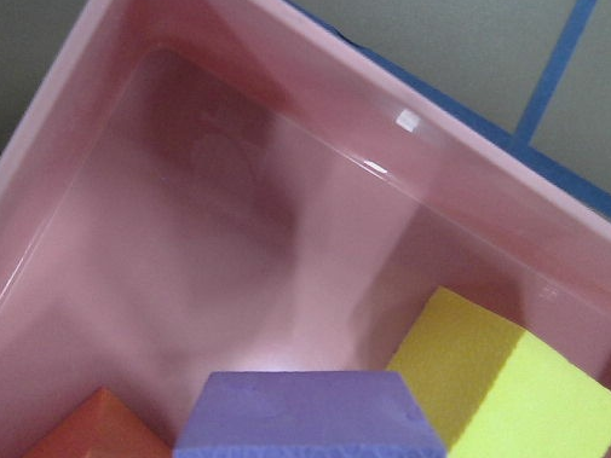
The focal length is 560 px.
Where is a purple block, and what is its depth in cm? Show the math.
Position in the image: (340, 423)
Opposite edges: (186, 424), (428, 424)
Size in the image = 428 - 186 = 242 px
Physical size: about 5.4 cm
Distance from the camera = focal length * physical size / size in the image = 560 * 5.4 / 242 = 12.5 cm
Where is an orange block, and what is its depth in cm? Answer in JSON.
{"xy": [103, 440], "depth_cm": 20.4}
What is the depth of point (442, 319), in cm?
24.7
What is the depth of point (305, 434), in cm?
12.0
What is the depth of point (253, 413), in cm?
13.1
